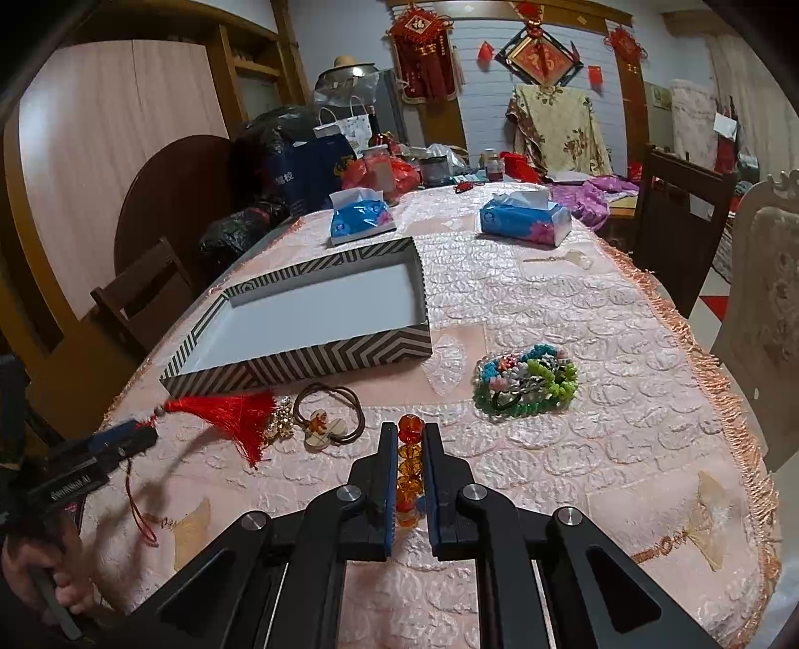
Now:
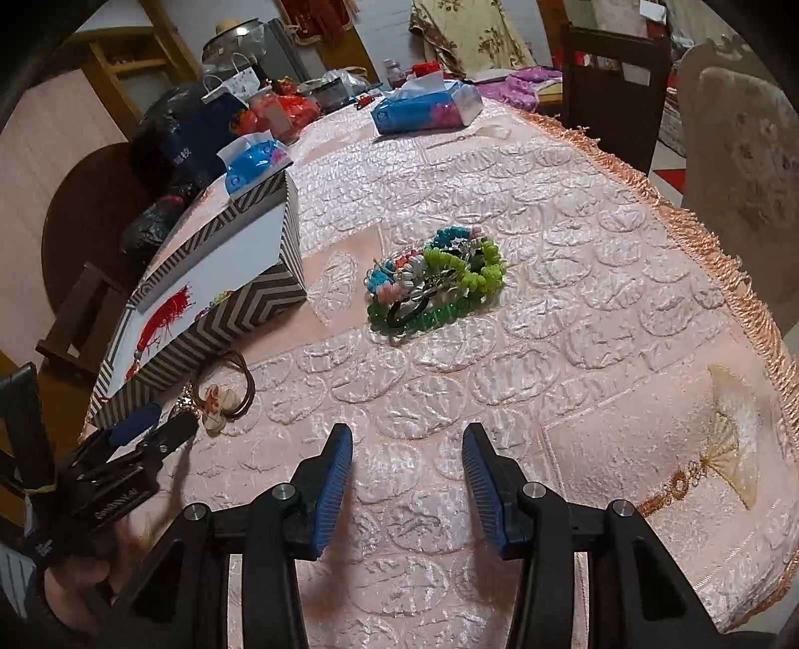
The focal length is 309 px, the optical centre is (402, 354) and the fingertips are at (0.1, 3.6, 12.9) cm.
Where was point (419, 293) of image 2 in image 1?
[516, 389]
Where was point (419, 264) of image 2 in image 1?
[523, 369]
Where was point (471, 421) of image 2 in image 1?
[540, 482]
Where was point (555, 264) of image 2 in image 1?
[610, 389]
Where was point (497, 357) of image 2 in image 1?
[562, 445]
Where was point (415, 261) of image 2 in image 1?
[521, 367]
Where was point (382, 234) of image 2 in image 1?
[487, 333]
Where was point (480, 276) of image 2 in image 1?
[561, 387]
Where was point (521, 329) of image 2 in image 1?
[580, 430]
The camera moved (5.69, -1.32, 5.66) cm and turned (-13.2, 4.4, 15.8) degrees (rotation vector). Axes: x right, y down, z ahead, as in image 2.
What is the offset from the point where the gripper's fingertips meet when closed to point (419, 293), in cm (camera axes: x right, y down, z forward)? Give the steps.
Match in image 1: (516, 389)
Lens distortion: too large to triangulate
Depth ≈ 16.1 cm
Right of the camera = (x − centre x) × depth ÷ focal length = (419 − 402) × 16.1 ÷ 309 = 0.9 cm
Down from the camera = (y − centre y) × depth ÷ focal length = (293 − 354) × 16.1 ÷ 309 = -3.2 cm
Offset = (right, down, depth) − fingertips = (0.9, -3.2, 16.1) − (0.1, 3.6, 12.9) = (0.8, -6.8, 3.2) cm
Between the fingers? no
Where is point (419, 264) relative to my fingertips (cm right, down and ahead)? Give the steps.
Match in image 1: (523, 369)
Lens distortion: too large to triangulate
Depth ≈ 15.9 cm
Right of the camera ≈ 0.9 cm
Down from the camera ≈ -4.8 cm
Offset = (right, down, depth) − fingertips = (0.9, -4.8, 15.9) − (0.1, 3.6, 12.9) = (0.8, -8.4, 3.0) cm
Between the fingers? no
